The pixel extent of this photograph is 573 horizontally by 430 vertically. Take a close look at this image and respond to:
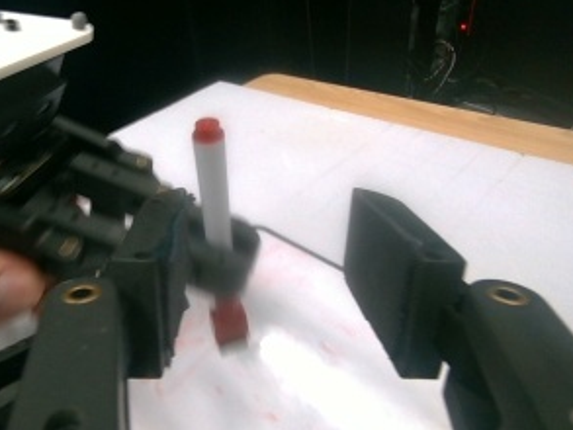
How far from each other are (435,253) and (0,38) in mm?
155

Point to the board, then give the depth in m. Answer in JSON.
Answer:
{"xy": [368, 163], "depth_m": 0.394}

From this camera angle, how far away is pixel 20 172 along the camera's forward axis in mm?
156

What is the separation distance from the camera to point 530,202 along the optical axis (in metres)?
0.33

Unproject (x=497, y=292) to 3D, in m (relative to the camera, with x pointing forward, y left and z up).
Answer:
(0.072, -0.033, -0.012)

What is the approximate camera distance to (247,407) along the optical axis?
0.21 metres

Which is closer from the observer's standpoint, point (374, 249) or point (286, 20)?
point (374, 249)

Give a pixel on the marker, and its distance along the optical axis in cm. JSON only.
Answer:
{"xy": [212, 184], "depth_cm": 14.3}

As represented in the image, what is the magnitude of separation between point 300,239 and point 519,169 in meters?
0.19

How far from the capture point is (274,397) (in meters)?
0.22

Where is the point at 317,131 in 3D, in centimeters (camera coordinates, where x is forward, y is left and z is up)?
(45.1, -3.1, 8.7)

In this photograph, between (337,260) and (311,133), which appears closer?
(337,260)

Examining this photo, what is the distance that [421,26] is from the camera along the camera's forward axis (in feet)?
5.81

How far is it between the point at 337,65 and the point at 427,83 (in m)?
0.44

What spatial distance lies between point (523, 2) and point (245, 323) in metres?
1.83

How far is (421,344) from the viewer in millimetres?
81

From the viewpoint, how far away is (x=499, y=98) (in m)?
1.81

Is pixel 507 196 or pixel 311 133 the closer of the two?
pixel 507 196

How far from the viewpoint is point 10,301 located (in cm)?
14.3
